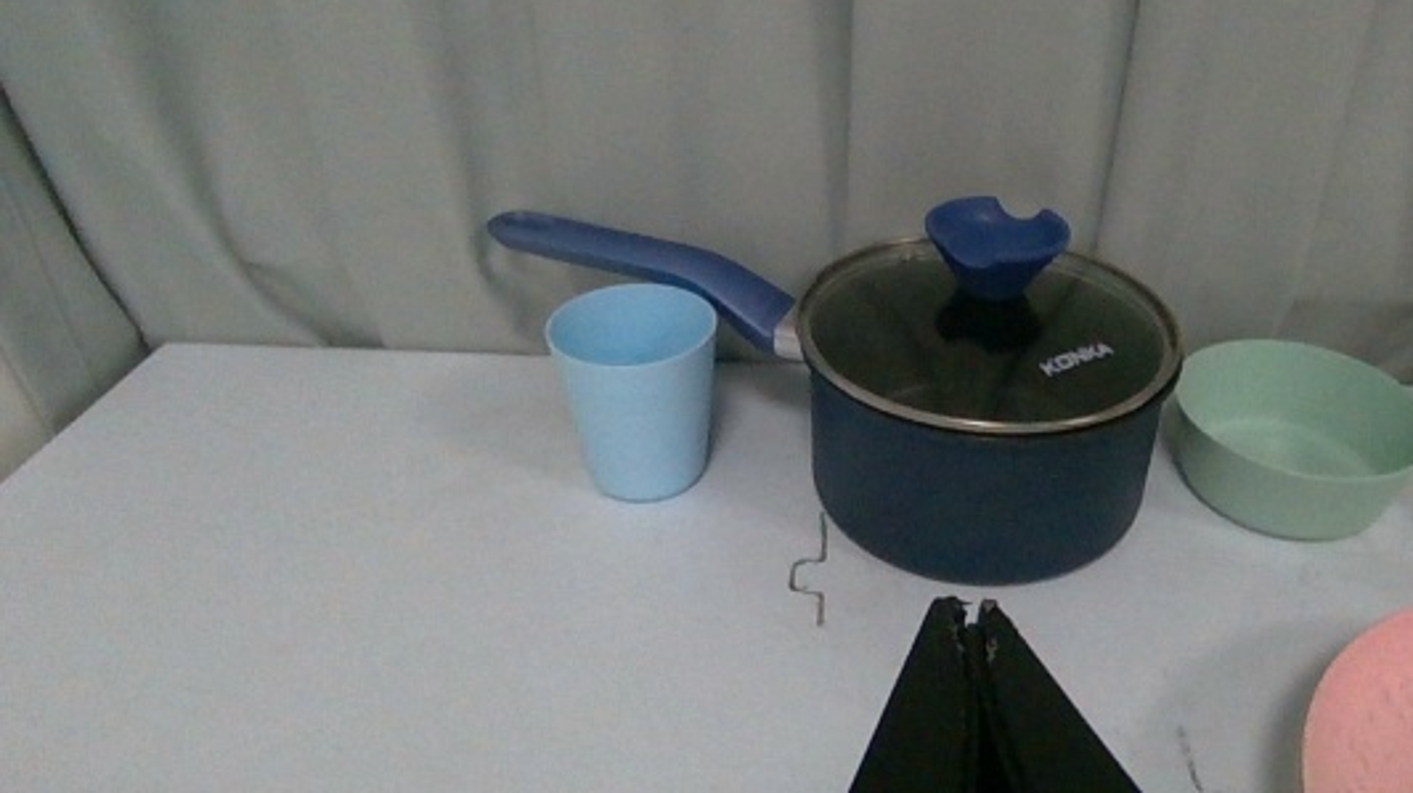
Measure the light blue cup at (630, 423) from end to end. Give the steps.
Real span ≈ 10.3 cm
Endpoints: (630, 285), (630, 499)
Span in pixels = 499 − 285 = 214 px
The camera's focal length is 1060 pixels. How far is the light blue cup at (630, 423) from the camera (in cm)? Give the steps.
Distance from the camera = focal length × real span / span in pixels = 1060 × 10.3 / 214 = 51.0 cm
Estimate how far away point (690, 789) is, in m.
0.373
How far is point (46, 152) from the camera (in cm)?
53.0
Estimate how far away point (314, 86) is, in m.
0.495
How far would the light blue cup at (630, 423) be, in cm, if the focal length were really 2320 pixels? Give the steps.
Distance from the camera = focal length × real span / span in pixels = 2320 × 10.3 / 214 = 111.7 cm
